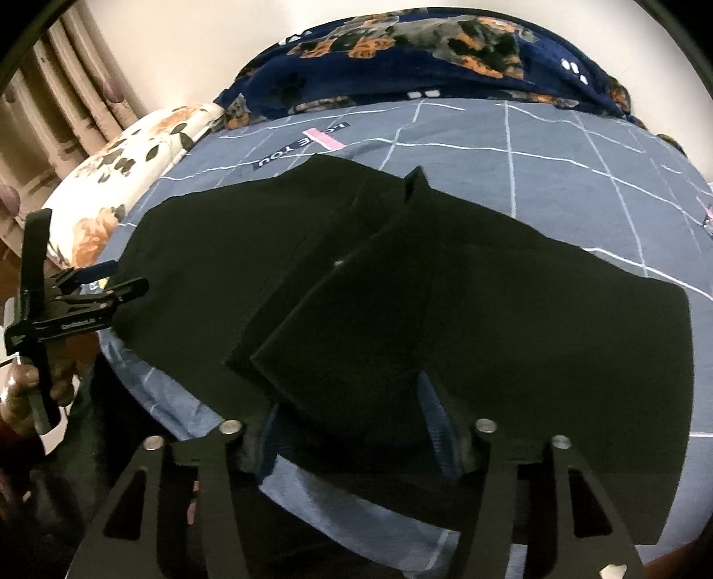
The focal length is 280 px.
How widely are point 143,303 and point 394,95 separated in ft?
1.44

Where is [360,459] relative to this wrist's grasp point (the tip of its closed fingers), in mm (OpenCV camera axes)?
(2, 36, -17)

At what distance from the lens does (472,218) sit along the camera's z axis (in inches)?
6.64

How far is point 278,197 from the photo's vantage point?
0.23 m

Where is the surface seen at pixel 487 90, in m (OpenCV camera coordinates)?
(0.197, -0.317, 0.281)

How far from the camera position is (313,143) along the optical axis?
0.32 m

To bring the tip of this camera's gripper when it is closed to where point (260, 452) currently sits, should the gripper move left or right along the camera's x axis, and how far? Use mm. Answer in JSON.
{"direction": "left", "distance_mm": 29}

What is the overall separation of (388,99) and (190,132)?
521mm

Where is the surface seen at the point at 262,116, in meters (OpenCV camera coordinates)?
(-0.185, -0.375, 0.437)

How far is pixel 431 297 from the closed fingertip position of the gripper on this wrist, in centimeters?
5.8

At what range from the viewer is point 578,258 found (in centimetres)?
13.8

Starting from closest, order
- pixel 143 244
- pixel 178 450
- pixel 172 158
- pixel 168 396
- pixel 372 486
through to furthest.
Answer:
pixel 178 450, pixel 372 486, pixel 168 396, pixel 143 244, pixel 172 158

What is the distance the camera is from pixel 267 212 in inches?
8.69

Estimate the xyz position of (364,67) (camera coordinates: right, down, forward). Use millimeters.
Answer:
(14, -367, 310)

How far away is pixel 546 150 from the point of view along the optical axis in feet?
0.68

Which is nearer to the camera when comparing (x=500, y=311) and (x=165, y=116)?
(x=500, y=311)

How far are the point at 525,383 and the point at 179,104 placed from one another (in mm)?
1105

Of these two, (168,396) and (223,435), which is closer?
(223,435)

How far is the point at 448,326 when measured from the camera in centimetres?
13.7

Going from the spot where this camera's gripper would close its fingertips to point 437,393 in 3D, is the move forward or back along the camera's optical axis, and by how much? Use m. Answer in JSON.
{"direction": "back", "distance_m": 0.036}

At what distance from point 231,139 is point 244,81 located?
20.2cm

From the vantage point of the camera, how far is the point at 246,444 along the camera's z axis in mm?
71

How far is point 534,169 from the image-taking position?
0.20 m

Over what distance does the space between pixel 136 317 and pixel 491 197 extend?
34.3cm

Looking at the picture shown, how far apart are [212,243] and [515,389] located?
253mm

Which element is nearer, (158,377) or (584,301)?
(584,301)

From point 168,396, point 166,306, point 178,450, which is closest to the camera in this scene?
point 178,450
